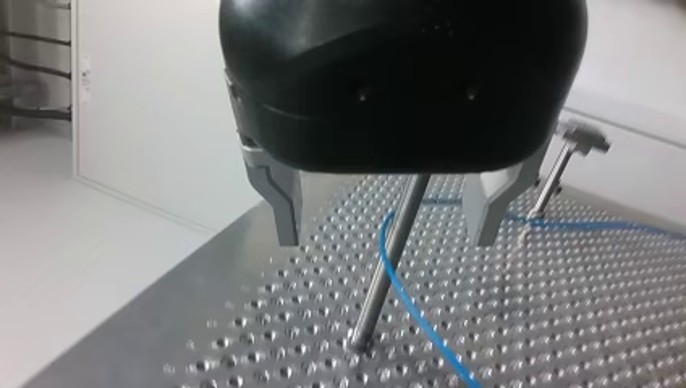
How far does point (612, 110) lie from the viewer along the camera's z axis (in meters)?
1.151

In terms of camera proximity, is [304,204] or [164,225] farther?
[164,225]

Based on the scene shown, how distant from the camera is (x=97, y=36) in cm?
139.9

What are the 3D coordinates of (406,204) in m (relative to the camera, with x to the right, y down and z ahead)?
(0.031, -0.003, 0.264)

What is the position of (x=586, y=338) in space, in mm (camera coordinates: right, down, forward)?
(183, 100, 380)

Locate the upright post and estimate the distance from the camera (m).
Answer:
(381, 283), 0.287 m

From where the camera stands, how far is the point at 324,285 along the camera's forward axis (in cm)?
35.6

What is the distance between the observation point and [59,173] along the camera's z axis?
162.3cm

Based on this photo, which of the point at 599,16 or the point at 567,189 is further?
the point at 599,16

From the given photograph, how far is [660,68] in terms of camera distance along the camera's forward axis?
1.206 m

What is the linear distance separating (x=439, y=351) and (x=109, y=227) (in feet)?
4.462

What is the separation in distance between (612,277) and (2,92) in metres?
1.936

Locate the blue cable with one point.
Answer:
(421, 322)

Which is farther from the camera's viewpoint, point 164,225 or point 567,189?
point 164,225

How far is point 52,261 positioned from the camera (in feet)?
4.167

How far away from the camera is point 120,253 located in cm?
136.0

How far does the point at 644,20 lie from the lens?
1183 millimetres

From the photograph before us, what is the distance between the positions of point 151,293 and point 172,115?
4.022ft

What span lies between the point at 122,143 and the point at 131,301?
137.3 cm
